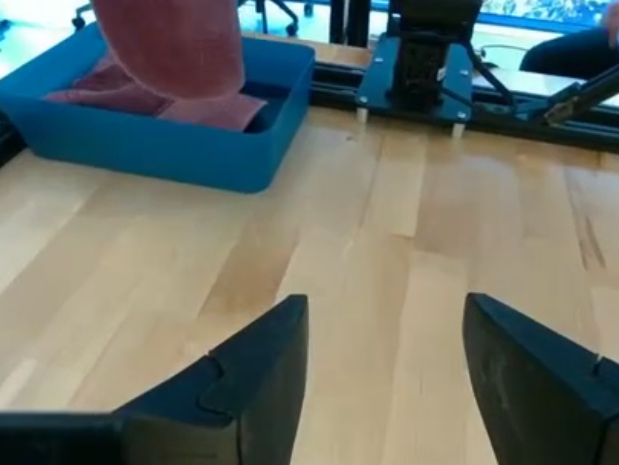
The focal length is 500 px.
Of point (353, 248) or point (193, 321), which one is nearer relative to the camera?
point (193, 321)

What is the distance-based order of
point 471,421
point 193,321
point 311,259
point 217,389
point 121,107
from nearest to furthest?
point 217,389, point 471,421, point 193,321, point 311,259, point 121,107

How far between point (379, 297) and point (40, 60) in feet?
1.30

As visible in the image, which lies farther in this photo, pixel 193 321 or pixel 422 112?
pixel 422 112

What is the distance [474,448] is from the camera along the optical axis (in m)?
0.28

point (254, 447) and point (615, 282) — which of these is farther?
point (615, 282)

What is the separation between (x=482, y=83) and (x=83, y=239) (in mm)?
455

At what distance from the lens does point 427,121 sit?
0.53 meters

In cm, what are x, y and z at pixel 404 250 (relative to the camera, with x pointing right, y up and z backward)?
(7.8, -1.4, -40.1)

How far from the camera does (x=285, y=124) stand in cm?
45.2

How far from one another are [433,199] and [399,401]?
0.21m

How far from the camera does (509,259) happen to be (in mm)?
393

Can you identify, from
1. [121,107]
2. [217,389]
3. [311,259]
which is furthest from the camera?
[121,107]

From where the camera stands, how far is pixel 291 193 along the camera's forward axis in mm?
452

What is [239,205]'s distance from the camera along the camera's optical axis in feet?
1.44

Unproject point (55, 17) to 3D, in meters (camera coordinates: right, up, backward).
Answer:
(-1.426, 1.212, -2.877)

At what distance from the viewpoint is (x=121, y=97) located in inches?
17.73

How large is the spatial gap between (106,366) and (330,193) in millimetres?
232

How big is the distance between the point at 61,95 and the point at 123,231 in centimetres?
14.3

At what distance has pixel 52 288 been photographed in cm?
36.8

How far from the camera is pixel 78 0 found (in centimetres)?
306.3

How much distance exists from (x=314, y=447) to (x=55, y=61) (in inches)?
17.62

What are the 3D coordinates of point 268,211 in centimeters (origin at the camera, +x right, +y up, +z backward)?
(-3.5, 1.8, -43.3)
